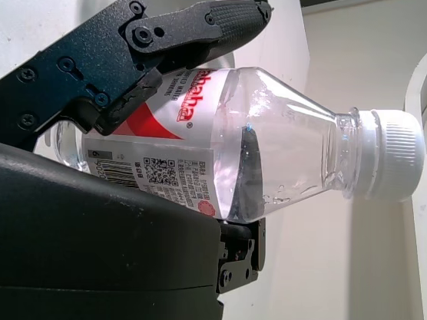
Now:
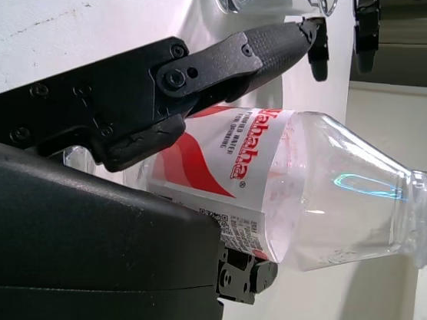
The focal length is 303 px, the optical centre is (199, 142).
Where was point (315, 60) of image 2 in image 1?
out of view
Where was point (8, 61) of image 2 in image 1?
out of view
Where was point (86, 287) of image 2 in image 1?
on the gripper
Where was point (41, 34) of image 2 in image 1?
out of view
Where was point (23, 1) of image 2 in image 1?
out of view
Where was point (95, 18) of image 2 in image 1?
out of view
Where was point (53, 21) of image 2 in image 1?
out of view
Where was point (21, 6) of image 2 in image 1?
out of view
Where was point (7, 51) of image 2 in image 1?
out of view
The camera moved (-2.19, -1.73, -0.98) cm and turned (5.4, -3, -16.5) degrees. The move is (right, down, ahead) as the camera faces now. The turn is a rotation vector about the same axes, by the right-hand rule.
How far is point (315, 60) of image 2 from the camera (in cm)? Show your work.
Same point in image 1: out of view, so can't triangulate
Estimated depth ≈ 36.6 cm
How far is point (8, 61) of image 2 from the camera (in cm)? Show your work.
Same point in image 1: out of view, so can't triangulate
Estimated depth ≈ 13.1 cm
